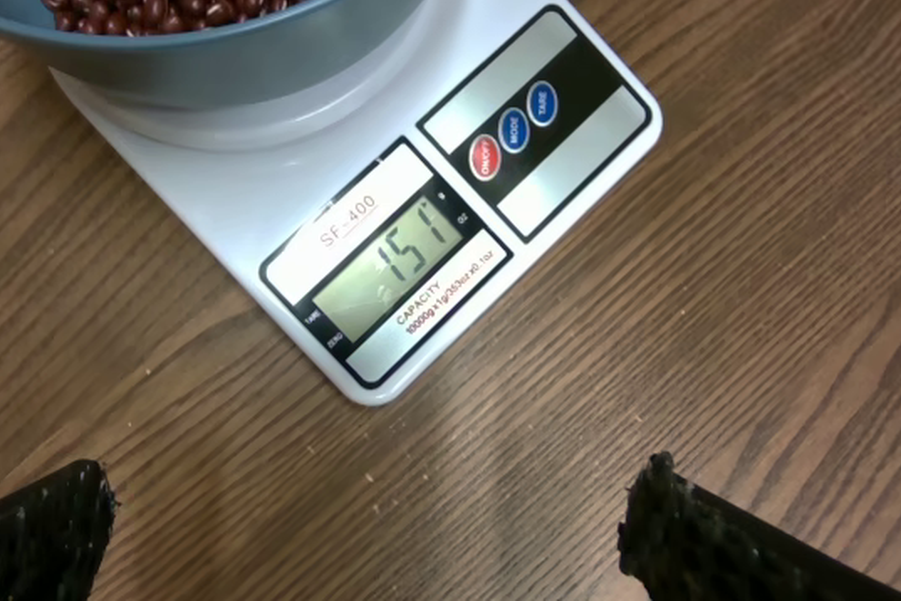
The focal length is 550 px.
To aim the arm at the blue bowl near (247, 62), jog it 1 inch left and 3 inches up.
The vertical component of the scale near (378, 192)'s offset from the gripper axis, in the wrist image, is 1 inch up.
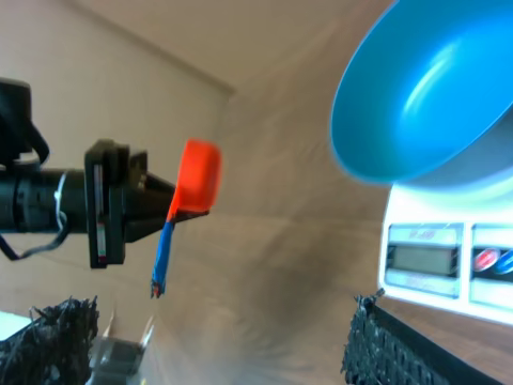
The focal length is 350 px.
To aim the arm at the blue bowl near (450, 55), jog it 7 inches right and 2 inches up.
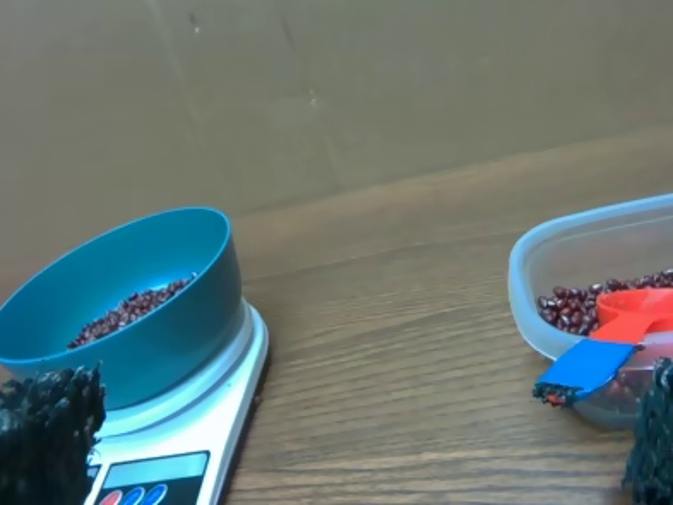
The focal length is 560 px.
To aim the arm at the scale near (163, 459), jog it 5 inches left and 8 inches down.
